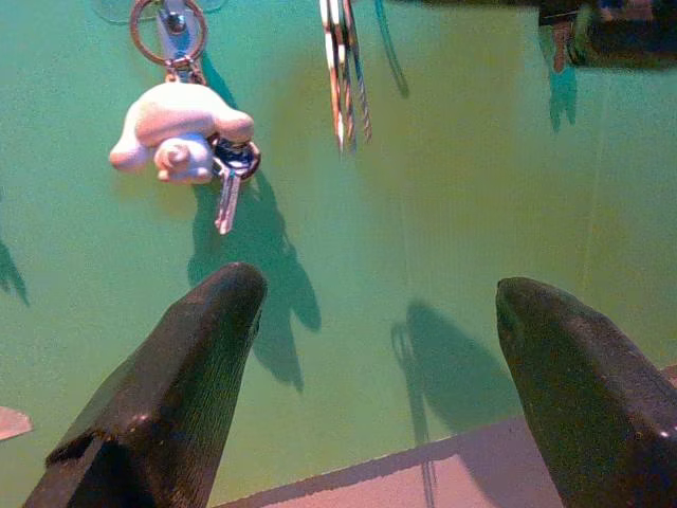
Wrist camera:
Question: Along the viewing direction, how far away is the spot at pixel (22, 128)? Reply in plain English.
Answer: The camera is 6.6 inches from the spot at pixel (22, 128).

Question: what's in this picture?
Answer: two dark gripper fingers point toward a green panel where a small silver key hangs with a pale character keychain, with more keys hanging at the top.

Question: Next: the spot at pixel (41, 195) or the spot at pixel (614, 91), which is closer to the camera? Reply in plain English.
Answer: The spot at pixel (41, 195) is closest.

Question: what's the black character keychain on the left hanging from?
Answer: the character keychain is actually pale pinkish-white, not black, and it hangs from a metal ring.

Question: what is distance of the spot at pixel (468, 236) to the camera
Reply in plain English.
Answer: It's about 9.2 inches away.

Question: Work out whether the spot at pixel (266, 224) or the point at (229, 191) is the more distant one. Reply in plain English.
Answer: The spot at pixel (266, 224).

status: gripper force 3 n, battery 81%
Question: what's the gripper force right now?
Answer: 3 n

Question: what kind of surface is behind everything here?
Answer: it's a flat green panel with shadows falling on it.

